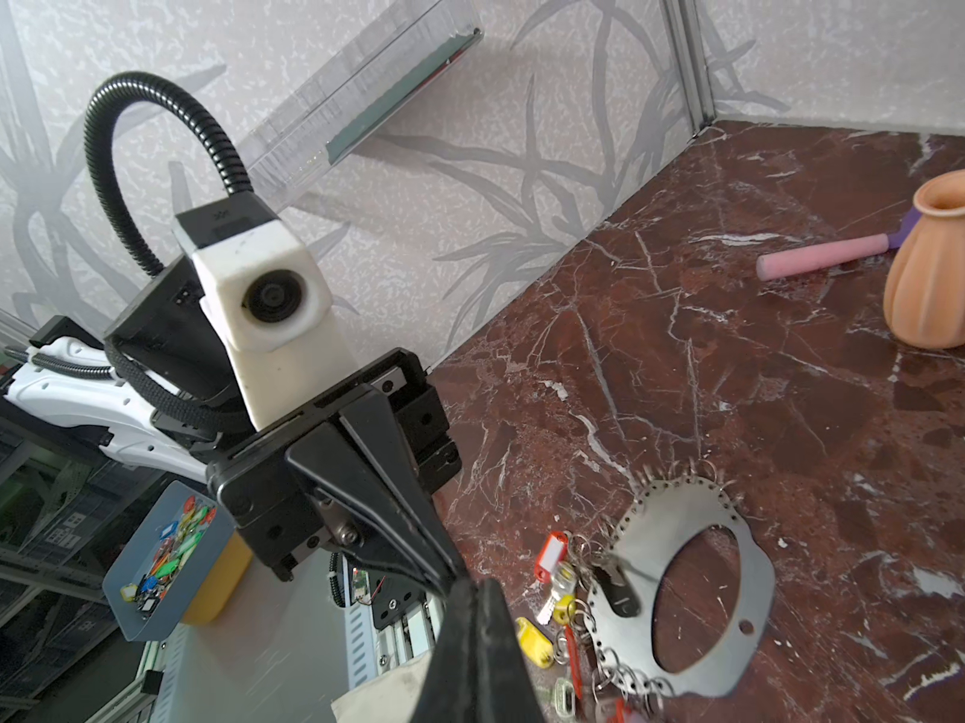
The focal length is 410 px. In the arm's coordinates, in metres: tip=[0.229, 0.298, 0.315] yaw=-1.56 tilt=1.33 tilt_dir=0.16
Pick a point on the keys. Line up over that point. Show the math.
Keys: pixel (532, 631)
Where the gripper would land: below the image
Gap right in the image ≈ -0.124 m
Gap up in the image ≈ 0.084 m
Image right, in the arm's axes = (cos(yaw), sin(yaw)) = (cos(-1.56), sin(-1.56)) = (0.011, -1.000)
Image up, in the arm's axes = (-sin(yaw), cos(yaw)) = (1.000, 0.011)
Move = gap right · image right + gap up · image up = -0.124 · (0.011, -1.000) + 0.084 · (1.000, 0.011) = (0.083, 0.125) m
Goal = tip + move = (0.229, 0.298) + (0.083, 0.125) = (0.312, 0.423) m
Distance to move = √(0.083² + 0.125²) = 0.150 m
Lined up already (within 0.02 m)? 0.150 ≥ 0.02, so no
